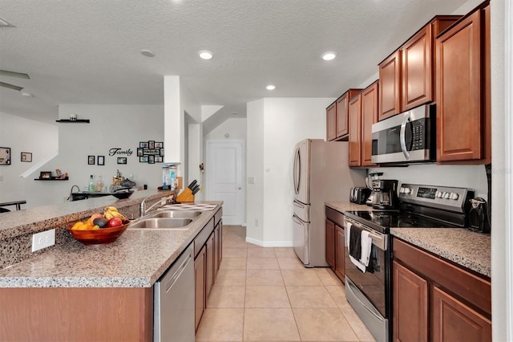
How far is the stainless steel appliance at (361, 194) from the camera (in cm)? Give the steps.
Endpoints: (349, 195), (370, 195)
Actual size ≈ 25.7 cm
Size in pixels = 370 - 349 = 21 px
Focal length ≈ 240 px
Depth = focal length * actual size / size in pixels = 240 * 25.7 / 21 = 293.7 cm
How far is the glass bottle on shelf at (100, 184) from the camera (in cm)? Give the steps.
Endpoints: (100, 175), (99, 192)
Actual size ≈ 31.8 cm
Size in pixels = sqrt((100 - 99)^2 + (192 - 175)^2) = 17 px
Depth = focal length * actual size / size in pixels = 240 * 31.8 / 17 = 448.9 cm
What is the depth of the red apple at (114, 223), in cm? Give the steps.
Endpoints: (107, 223), (122, 221)
Actual size ≈ 8.5 cm
Size in pixels = sqrt((122 - 107)^2 + (223 - 221)^2) = 15 px
Depth = focal length * actual size / size in pixels = 240 * 8.5 / 15 = 136.0 cm
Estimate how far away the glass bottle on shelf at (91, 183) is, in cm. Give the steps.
Endpoints: (91, 174), (91, 192)
Actual size ≈ 33.5 cm
Size in pixels = 192 - 174 = 18 px
Depth = focal length * actual size / size in pixels = 240 * 33.5 / 18 = 446.7 cm
